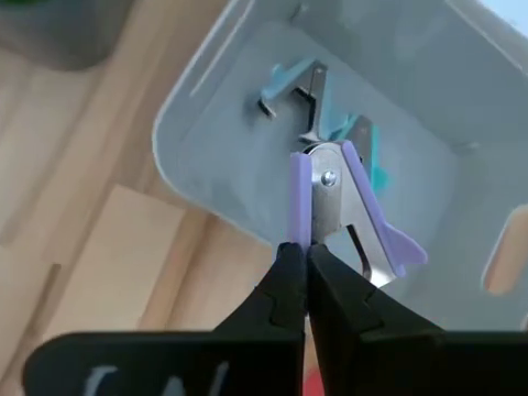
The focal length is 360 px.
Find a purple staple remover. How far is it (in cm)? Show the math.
Pixel: (333, 199)
Endpoints: (294, 152), (383, 284)
Size in pixels = √((383 − 294)² + (284 − 152)²) = 159 px
Actual size ≈ 5.8 cm
Distance from the camera = focal length × actual size / size in pixels = 360 × 5.8 / 159 = 13.1 cm
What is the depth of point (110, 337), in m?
0.036
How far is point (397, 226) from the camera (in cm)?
24.2
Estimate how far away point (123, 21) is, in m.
0.194
